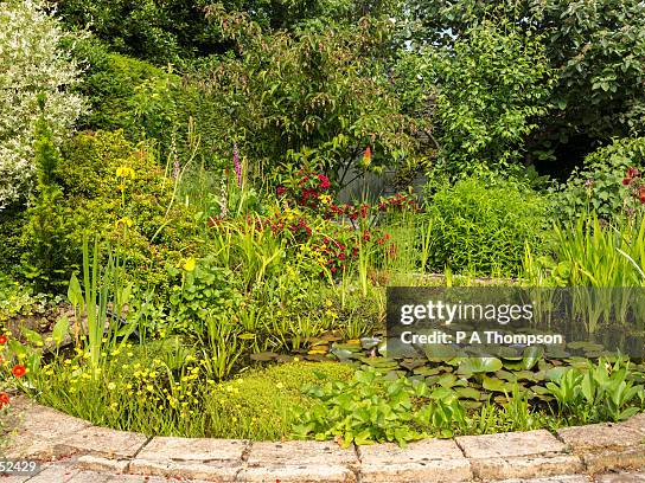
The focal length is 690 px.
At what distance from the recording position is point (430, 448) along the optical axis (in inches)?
106

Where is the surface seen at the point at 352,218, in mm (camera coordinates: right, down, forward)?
(259, -198, 5926)

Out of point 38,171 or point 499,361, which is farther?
point 38,171

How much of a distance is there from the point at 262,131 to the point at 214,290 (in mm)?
3020

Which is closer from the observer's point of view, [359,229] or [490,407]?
[490,407]

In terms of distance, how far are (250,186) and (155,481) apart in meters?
4.20

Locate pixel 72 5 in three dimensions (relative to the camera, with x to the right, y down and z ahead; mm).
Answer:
(-3469, -3288, 9611)

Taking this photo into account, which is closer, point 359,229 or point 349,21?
point 359,229

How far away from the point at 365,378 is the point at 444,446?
507mm

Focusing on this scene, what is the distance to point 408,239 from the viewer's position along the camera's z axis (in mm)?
5759

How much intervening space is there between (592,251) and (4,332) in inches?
138

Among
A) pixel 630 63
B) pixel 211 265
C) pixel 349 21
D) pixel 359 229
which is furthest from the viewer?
pixel 349 21

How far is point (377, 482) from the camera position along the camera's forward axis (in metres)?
2.55

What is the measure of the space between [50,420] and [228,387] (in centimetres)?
78

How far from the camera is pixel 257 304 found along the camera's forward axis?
180 inches

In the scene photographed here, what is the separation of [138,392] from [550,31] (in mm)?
6812

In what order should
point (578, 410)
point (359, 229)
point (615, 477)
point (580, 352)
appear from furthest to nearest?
point (359, 229), point (580, 352), point (578, 410), point (615, 477)

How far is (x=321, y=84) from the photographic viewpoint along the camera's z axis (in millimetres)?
6457

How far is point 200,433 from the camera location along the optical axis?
306 cm

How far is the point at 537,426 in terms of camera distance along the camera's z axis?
9.98 feet

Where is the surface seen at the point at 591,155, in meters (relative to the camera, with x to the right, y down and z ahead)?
(2.95, -0.94, 7.60)

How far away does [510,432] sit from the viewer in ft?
9.37

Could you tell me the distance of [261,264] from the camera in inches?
188
